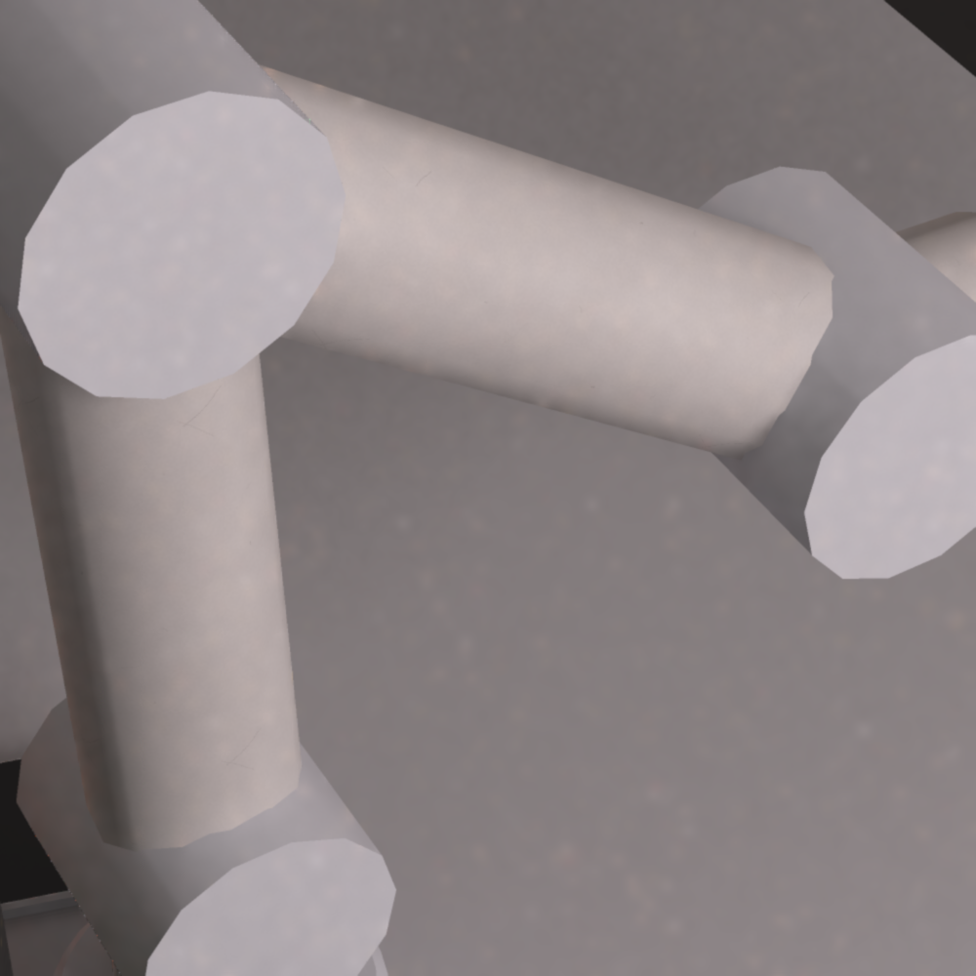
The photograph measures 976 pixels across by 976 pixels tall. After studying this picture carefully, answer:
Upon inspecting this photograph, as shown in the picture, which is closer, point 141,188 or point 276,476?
point 141,188

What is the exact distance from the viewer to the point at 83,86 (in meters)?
0.672

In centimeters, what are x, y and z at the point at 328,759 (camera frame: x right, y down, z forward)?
(-6.1, 10.4, 108.3)

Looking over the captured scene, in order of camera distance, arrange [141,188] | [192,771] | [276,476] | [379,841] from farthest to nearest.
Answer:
[276,476] → [379,841] → [192,771] → [141,188]

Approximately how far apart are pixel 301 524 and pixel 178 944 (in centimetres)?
35.3

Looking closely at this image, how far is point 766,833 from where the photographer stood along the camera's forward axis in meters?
1.056

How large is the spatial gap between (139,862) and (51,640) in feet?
0.933

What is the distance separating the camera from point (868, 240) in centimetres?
84.1

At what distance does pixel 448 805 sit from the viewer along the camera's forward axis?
1.066 m

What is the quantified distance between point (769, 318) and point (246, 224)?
177 millimetres

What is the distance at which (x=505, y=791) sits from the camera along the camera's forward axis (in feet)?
3.515

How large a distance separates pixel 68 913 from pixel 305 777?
7.15 inches

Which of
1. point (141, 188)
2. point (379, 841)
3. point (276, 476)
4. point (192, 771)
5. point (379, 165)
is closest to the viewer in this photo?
point (141, 188)

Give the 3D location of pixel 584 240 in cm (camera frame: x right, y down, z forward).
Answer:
(2.6, -6.7, 76.7)

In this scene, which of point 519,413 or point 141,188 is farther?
point 519,413

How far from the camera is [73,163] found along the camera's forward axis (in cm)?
65.8

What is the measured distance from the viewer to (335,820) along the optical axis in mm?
871

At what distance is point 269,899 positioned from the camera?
0.862m

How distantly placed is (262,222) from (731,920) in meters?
0.420

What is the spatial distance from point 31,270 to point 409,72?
2.575 ft

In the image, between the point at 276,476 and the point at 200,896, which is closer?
the point at 200,896

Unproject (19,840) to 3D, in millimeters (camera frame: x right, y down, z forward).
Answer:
(-173, 130, 1042)

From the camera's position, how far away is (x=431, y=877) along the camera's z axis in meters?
1.039
